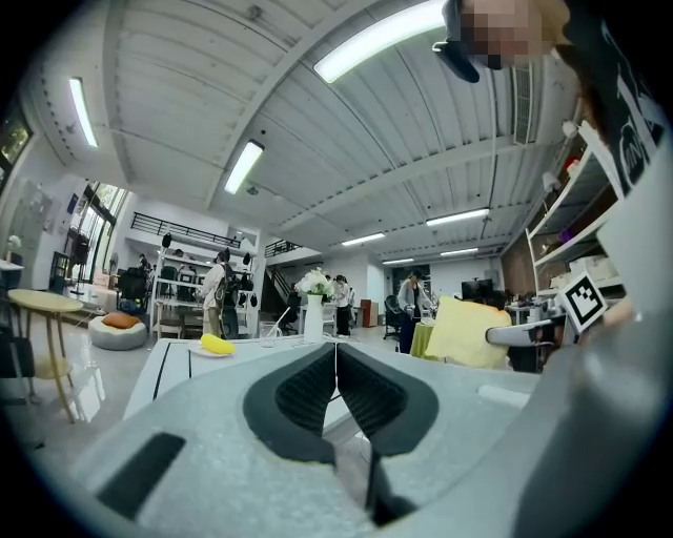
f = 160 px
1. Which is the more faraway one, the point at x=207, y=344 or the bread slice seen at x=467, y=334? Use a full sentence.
Between the point at x=207, y=344 and the bread slice seen at x=467, y=334, the greater distance from the camera belongs to the point at x=207, y=344.
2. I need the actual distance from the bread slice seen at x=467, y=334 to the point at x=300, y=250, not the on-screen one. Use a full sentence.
The actual distance between the bread slice seen at x=467, y=334 and the point at x=300, y=250 is close to 5.57 m.
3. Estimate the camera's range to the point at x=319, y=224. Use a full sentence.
Relative to the camera, the point at x=319, y=224 sits at a depth of 4.10 m.
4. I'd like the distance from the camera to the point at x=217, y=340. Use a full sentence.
The point at x=217, y=340 sits 0.44 m from the camera.
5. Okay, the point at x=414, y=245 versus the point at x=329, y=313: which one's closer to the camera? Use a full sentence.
In the comparison between the point at x=414, y=245 and the point at x=329, y=313, the closer to the camera is the point at x=329, y=313.
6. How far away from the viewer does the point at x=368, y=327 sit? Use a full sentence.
The estimated depth of the point at x=368, y=327 from the camera is 5.21 m.
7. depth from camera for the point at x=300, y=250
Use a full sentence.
From where the picture was taken, the point at x=300, y=250 is about 5.52 m away.
